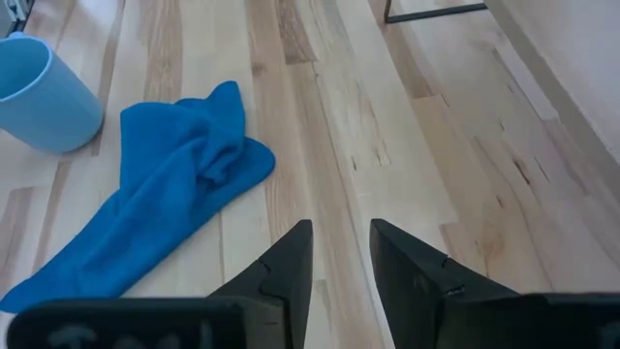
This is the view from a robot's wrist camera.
**In which direction and by how much should the end effector translate sideways to align with the light blue mug located at 50,107?
A: left: 257 millimeters
B: right: 257 millimeters**
A

**How far does the hand need to go straight ahead to be even with the light blue mug located at 50,107?
A: 394 millimeters
B: 765 millimeters
C: 203 millimeters**
C

